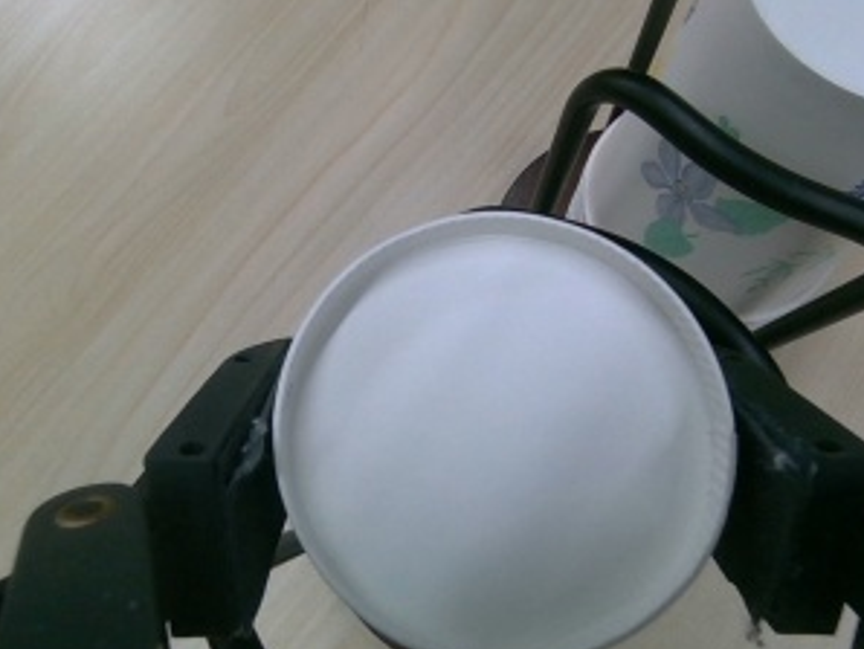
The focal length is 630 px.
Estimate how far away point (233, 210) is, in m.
0.248
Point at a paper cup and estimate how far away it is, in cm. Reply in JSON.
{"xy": [508, 441], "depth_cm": 7.3}
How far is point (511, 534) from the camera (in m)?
0.071
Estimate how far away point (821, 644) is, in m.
0.203
